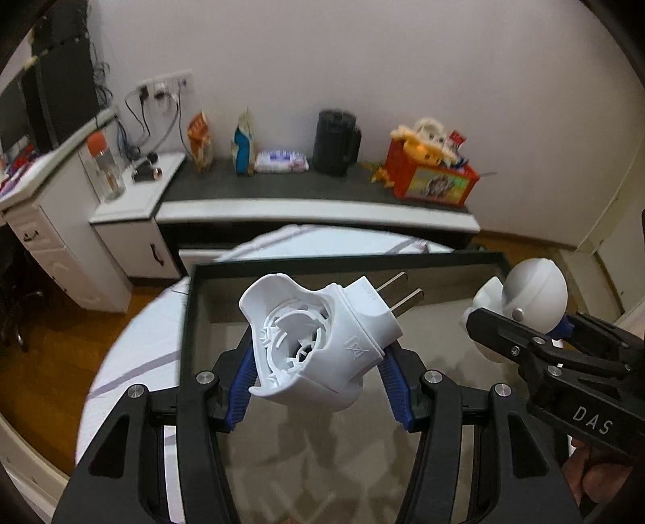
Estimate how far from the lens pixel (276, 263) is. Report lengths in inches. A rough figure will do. 7
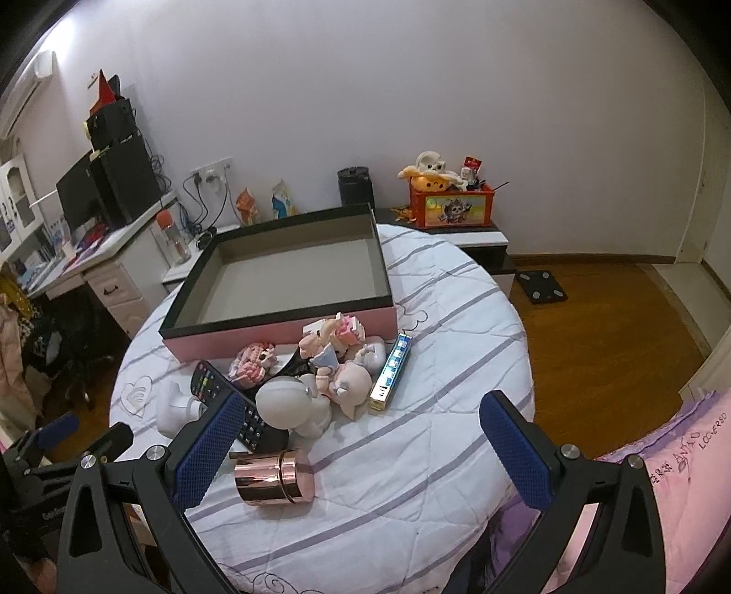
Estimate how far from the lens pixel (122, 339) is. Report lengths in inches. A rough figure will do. 57
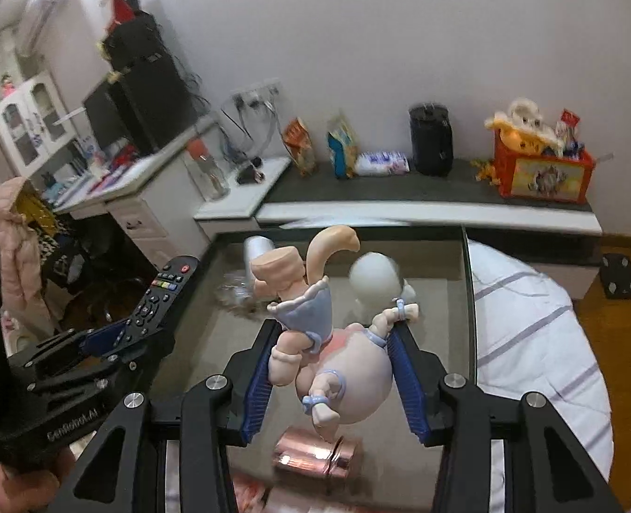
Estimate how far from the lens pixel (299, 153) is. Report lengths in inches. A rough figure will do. 41
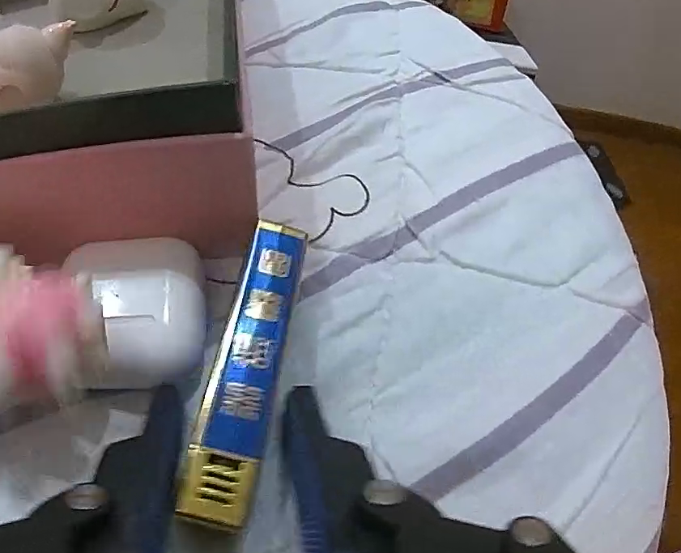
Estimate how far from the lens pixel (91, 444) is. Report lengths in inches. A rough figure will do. 4
